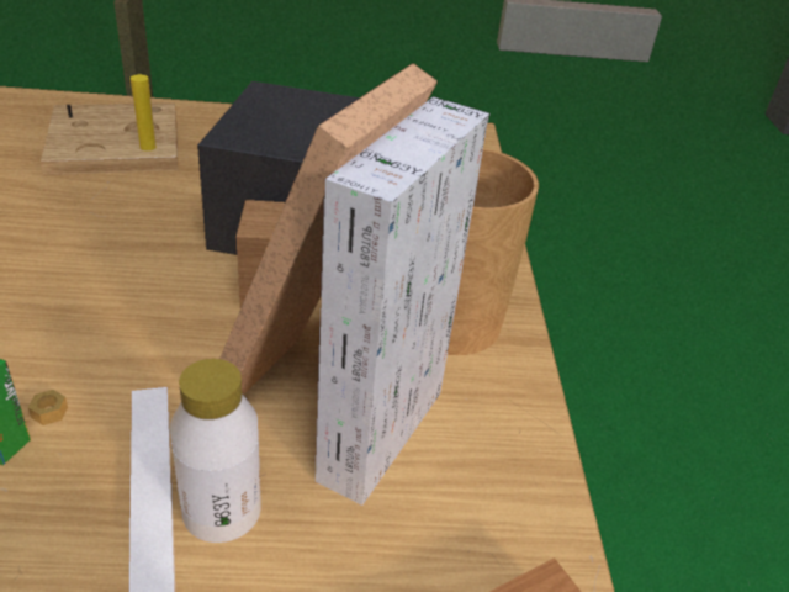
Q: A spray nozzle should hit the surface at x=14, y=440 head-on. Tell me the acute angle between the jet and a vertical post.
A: around 90°
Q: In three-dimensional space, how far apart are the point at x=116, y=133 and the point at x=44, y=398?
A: around 35.3 centimetres
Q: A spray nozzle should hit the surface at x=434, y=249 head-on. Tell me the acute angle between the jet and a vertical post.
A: around 90°
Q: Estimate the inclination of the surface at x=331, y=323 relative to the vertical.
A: around 0°
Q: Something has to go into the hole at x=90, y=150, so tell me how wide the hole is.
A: around 2.7 centimetres
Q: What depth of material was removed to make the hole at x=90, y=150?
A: around 0.3 centimetres
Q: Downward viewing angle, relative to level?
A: around 38°
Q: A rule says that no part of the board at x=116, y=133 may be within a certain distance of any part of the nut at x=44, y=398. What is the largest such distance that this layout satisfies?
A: around 29.6 centimetres
